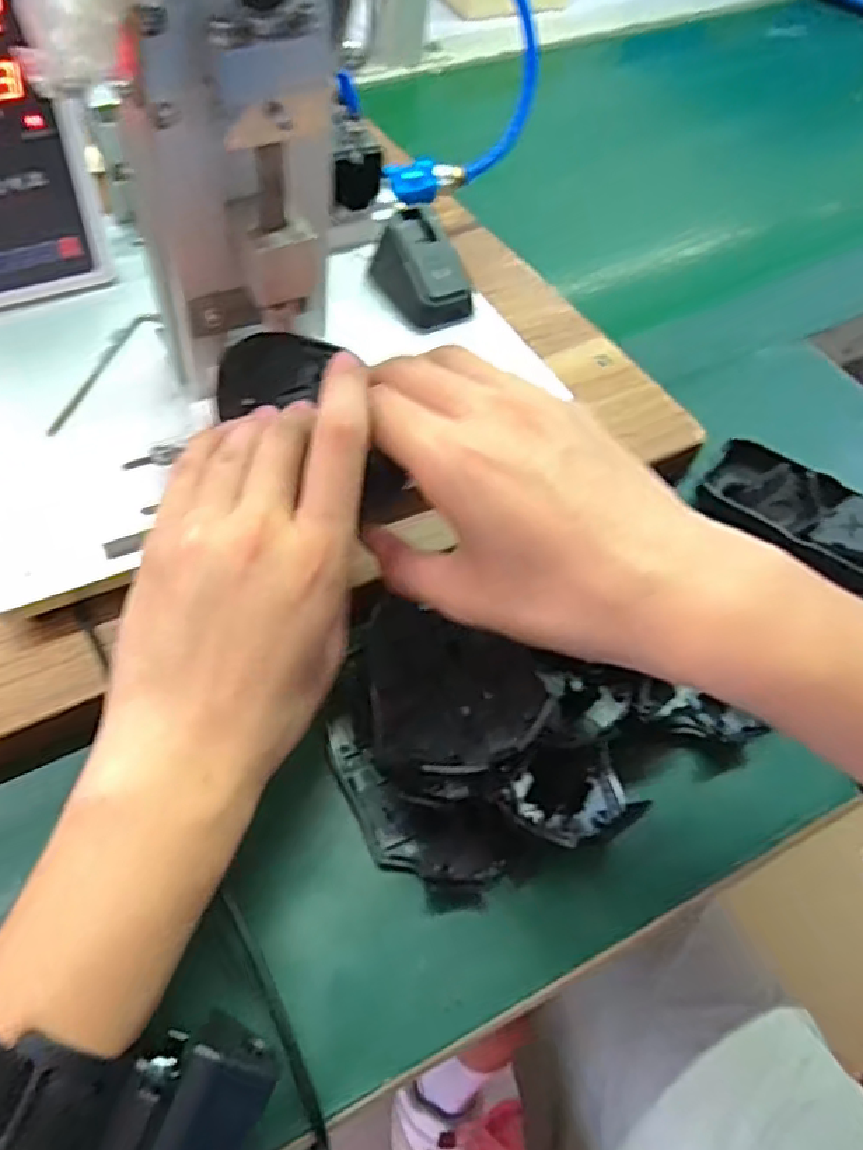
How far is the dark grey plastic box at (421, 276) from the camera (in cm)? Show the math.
Edge pixels: (390, 217), (457, 324)
Actual span ≈ 7.2 cm
Span in pixels = √((457 − 390)² + (324 − 217)²) = 126 px
Focal length ≈ 790 px
Depth = focal length × actual span / span in pixels = 790 × 7.2 / 126 = 45.1 cm
